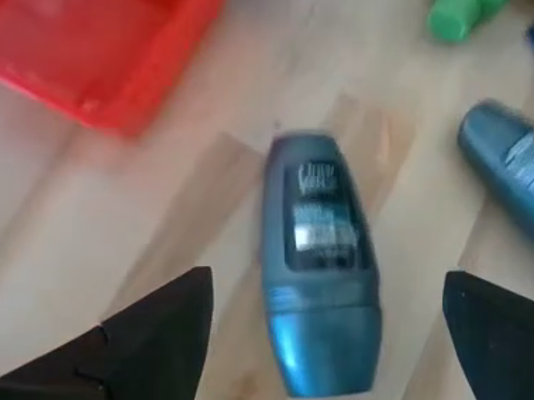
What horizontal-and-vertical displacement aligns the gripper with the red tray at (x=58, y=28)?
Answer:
About 121 millimetres left and 63 millimetres up.
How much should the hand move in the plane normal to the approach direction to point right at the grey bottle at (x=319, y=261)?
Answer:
Shift 1 millimetre right and 24 millimetres down.
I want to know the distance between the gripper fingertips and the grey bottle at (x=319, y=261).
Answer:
67 millimetres, roughly.
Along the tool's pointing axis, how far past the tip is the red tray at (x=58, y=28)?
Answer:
136 millimetres more.
